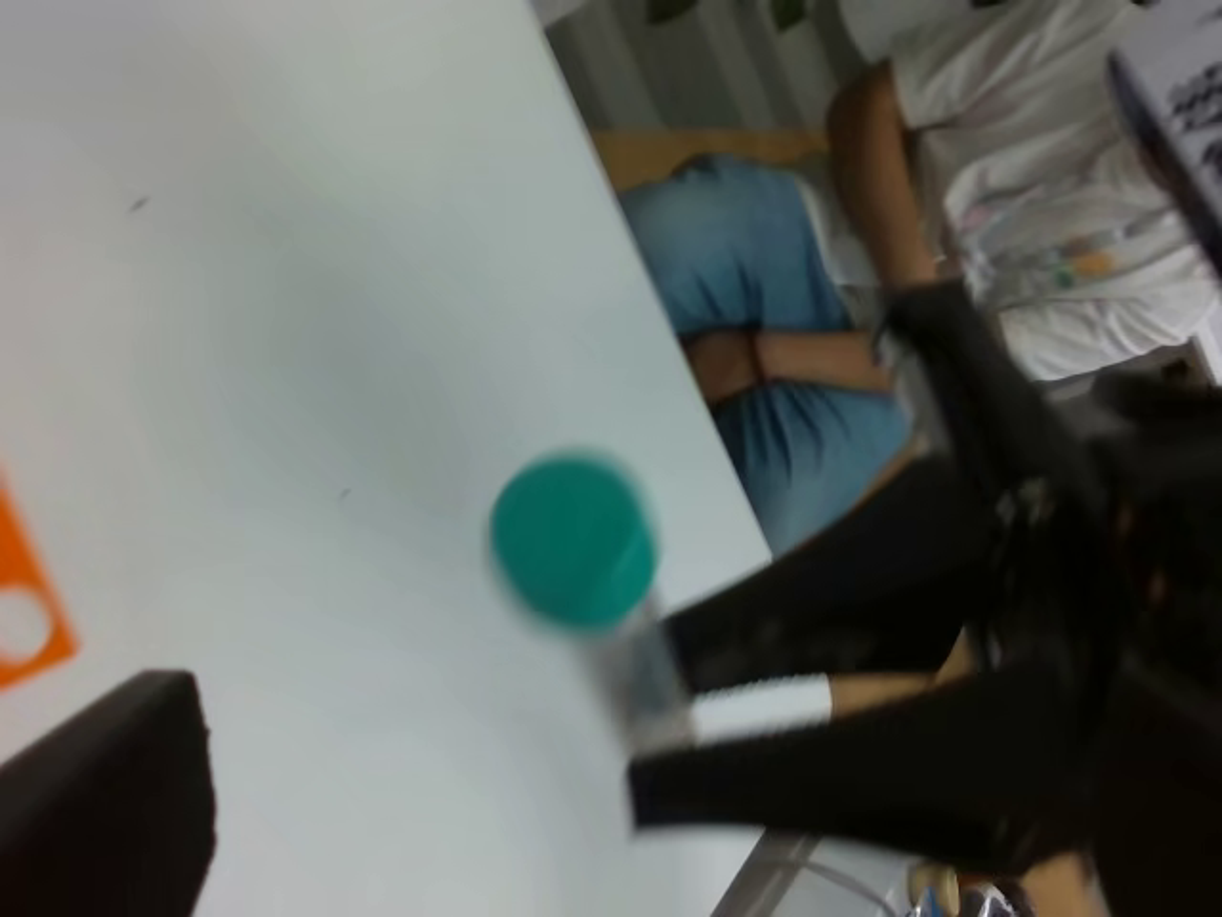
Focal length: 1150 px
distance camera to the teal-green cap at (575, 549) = 14 cm
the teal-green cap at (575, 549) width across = 2 cm
